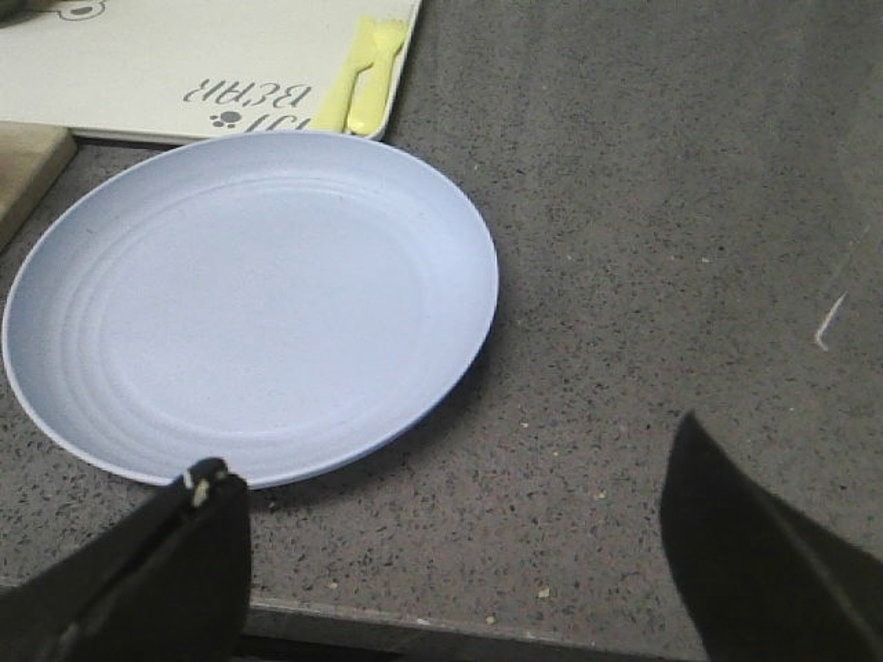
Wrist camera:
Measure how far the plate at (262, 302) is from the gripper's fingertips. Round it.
I estimate 26 cm.

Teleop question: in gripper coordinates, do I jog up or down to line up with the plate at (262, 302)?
It's down in the gripper's frame.

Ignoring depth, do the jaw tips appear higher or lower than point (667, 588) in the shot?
The jaw tips are higher in the shot.

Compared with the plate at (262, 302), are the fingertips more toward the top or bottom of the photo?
The fingertips are nearer the bottom of the photo than the plate at (262, 302).

